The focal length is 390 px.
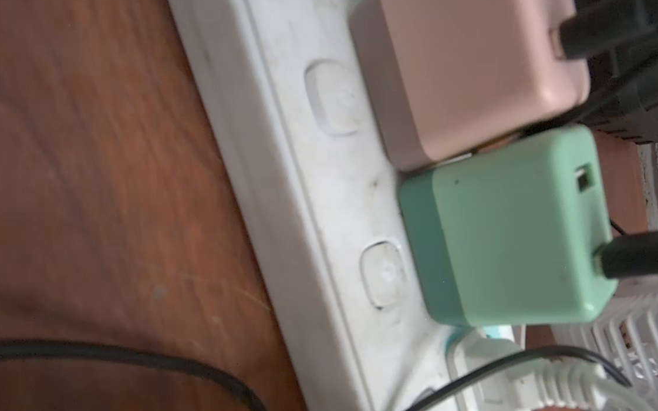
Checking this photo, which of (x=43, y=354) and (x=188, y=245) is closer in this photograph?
(x=43, y=354)

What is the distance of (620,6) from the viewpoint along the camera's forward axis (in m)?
0.06

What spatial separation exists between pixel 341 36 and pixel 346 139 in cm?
2.3

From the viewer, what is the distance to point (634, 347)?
0.464 ft

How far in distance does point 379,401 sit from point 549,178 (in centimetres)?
6.3

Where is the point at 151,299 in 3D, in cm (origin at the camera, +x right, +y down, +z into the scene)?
(-3.7, 2.0, 9.2)

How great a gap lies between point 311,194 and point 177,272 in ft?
0.11

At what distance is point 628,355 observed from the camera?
143mm

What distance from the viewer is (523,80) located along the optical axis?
7.2cm

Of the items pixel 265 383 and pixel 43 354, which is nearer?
pixel 43 354

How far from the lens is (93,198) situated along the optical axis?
90 mm

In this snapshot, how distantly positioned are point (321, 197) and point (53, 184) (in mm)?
49

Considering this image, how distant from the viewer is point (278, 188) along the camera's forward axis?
0.09 metres

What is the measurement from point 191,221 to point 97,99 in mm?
28

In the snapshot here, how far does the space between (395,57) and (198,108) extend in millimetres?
48

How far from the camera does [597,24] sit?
0.07 meters

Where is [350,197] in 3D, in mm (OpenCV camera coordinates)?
(6, -1, 96)

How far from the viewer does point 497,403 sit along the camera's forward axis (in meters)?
0.10

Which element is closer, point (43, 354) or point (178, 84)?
point (43, 354)

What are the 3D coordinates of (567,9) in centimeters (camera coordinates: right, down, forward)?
(4.8, -3.7, 7.7)

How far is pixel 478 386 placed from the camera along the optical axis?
102 millimetres
